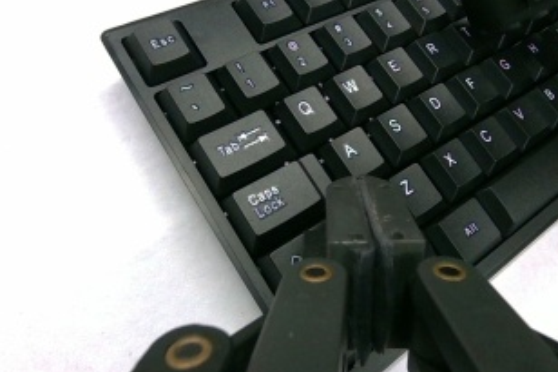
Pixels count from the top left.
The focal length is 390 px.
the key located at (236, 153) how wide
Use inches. 0.7 in
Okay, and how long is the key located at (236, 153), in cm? 2.4 cm
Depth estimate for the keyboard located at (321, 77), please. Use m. 0.130 m
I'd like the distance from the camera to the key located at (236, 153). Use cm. 11.1 cm
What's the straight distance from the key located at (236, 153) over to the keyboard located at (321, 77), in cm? 4.0 cm
